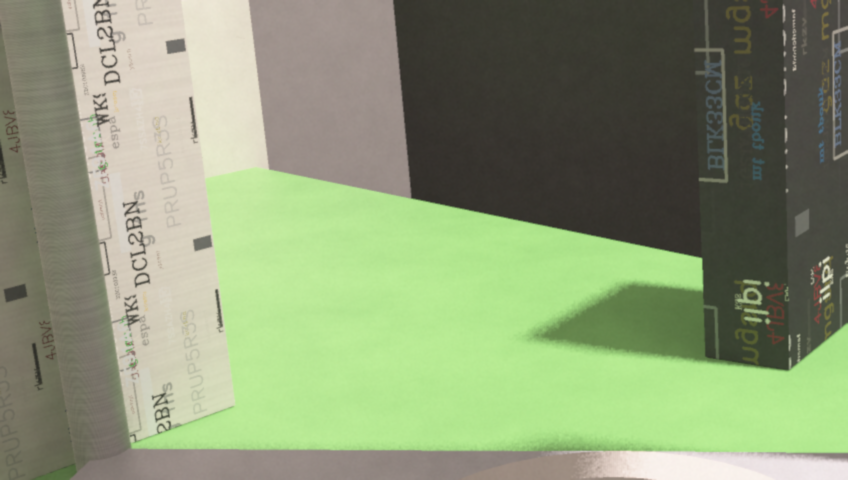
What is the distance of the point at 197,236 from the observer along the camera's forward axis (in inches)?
20.98

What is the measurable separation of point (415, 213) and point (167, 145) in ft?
1.213

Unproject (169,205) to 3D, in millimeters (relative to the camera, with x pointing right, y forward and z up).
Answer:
(-103, 523, 14)

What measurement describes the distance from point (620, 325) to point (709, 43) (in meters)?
0.153

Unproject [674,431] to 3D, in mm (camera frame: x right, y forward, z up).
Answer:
(95, 492, -73)

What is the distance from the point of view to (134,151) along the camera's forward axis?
50.9 centimetres

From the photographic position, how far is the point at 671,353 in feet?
1.881

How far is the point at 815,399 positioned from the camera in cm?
51.0

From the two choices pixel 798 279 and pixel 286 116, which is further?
pixel 286 116

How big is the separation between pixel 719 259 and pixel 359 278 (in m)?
0.247

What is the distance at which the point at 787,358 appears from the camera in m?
0.539

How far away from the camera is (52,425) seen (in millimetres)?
503

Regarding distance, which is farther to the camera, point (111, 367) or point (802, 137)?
point (802, 137)

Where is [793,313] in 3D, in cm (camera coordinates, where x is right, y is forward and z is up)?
(15.4, 53.8, -3.1)

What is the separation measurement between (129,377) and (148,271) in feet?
0.143

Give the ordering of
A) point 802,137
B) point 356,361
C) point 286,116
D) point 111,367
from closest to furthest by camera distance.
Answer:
1. point 111,367
2. point 802,137
3. point 356,361
4. point 286,116

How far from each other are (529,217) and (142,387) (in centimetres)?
60.3

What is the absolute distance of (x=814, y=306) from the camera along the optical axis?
556 millimetres

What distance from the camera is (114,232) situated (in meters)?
0.508

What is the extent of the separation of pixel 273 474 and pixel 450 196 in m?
0.728

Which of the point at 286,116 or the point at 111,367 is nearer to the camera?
the point at 111,367

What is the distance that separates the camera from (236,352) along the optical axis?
24.68 inches

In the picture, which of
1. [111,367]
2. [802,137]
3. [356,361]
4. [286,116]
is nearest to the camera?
[111,367]
